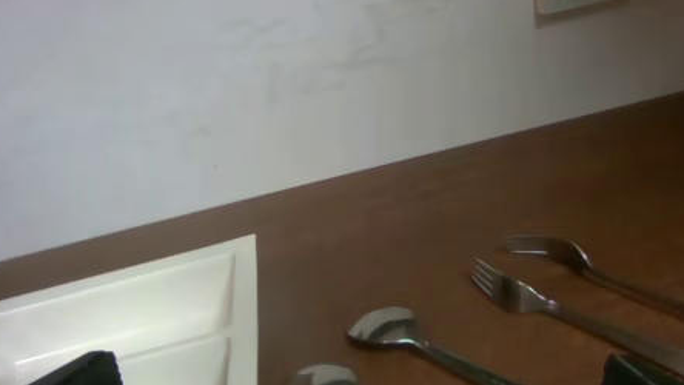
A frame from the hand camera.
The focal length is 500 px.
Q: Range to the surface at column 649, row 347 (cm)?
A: approximately 30.2cm
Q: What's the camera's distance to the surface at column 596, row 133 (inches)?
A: approximately 23.6in
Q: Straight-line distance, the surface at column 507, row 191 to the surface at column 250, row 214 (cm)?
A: approximately 29.5cm
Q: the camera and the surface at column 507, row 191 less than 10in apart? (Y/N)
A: N
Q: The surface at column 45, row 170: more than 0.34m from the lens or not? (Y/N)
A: Y
